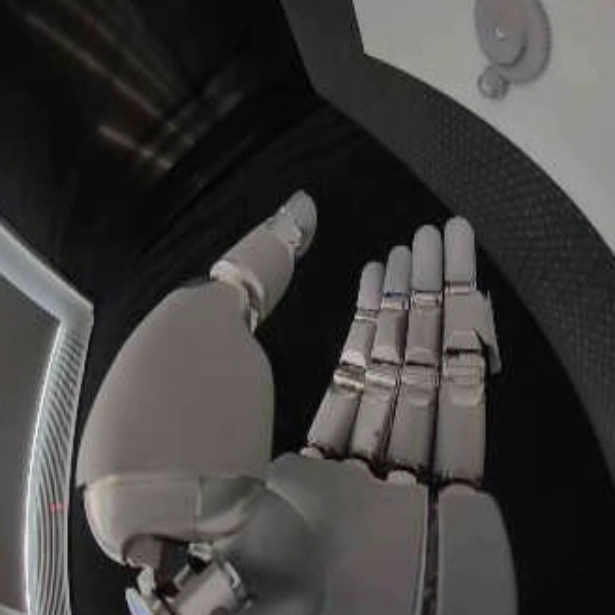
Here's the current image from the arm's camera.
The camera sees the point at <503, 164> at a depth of 169 mm.
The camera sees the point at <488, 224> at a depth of 226 mm.
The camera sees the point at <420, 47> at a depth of 182 mm.
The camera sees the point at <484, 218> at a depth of 229 mm.
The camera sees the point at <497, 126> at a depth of 154 mm.
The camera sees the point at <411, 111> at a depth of 262 mm.
